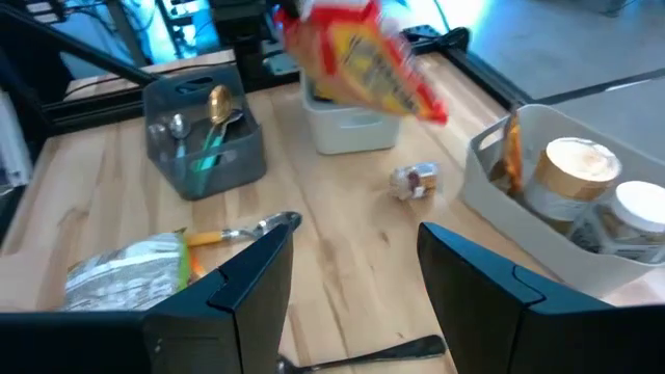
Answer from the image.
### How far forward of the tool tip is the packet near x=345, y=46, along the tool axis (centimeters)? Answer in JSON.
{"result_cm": 17.7}

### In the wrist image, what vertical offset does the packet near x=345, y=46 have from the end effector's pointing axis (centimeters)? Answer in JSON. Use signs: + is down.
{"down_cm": -6.4}

